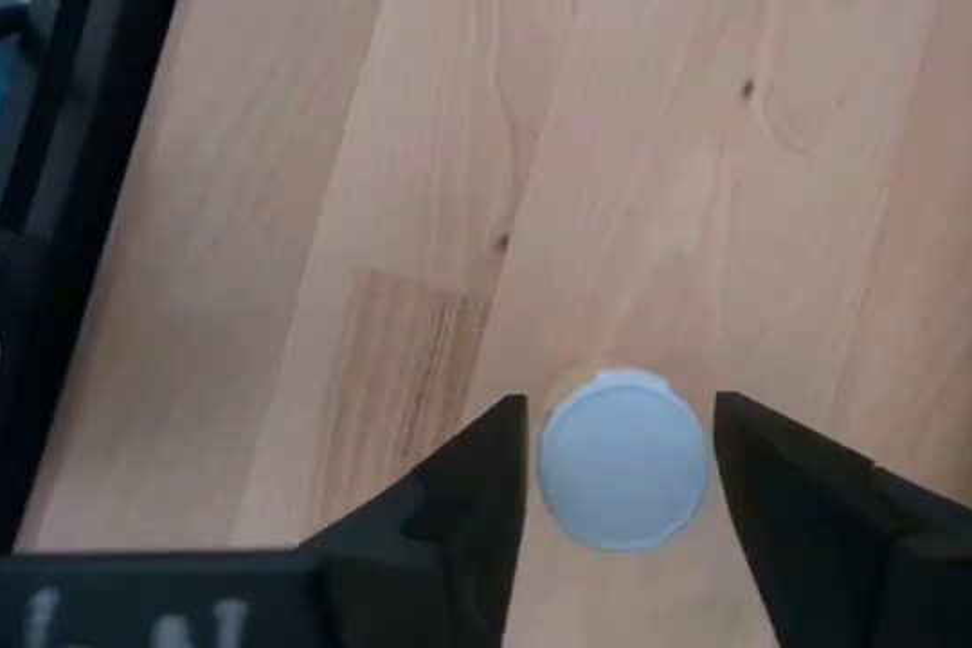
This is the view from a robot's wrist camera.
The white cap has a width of 0.025 m.
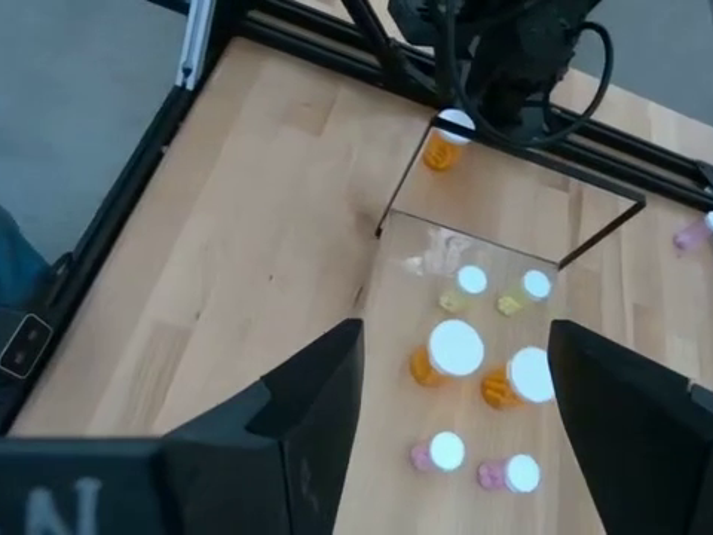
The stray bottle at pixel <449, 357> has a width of 0.039 m.
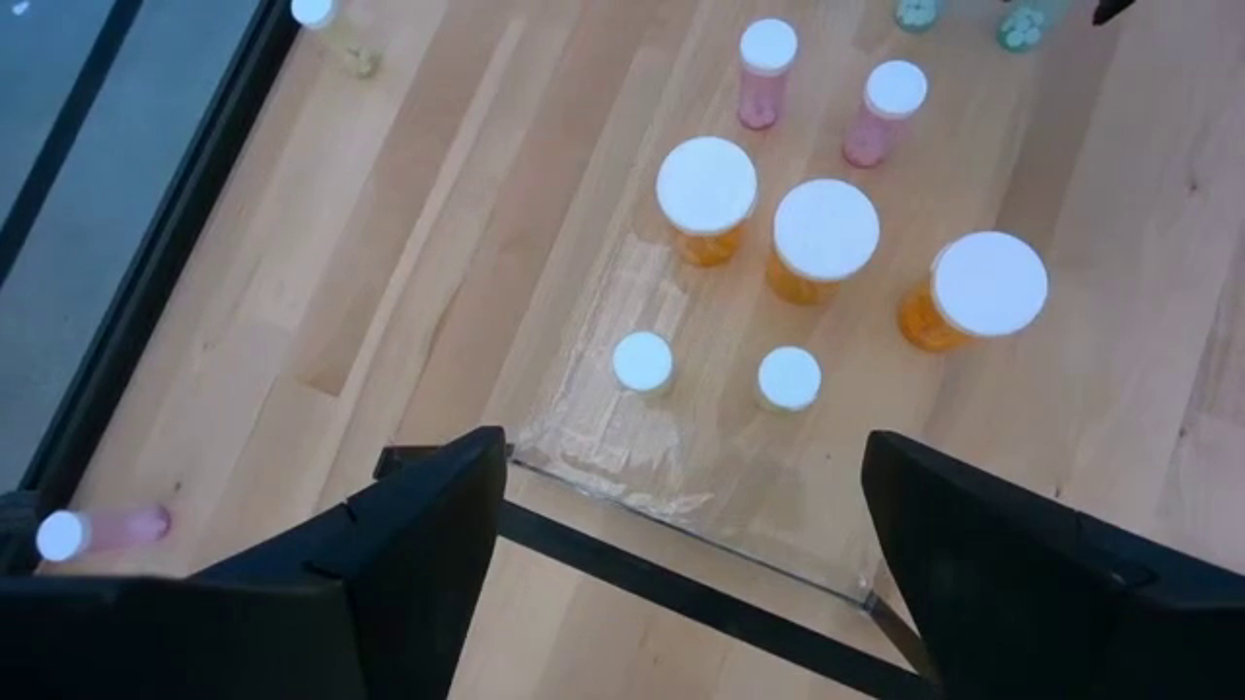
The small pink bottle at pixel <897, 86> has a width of 0.022 m.
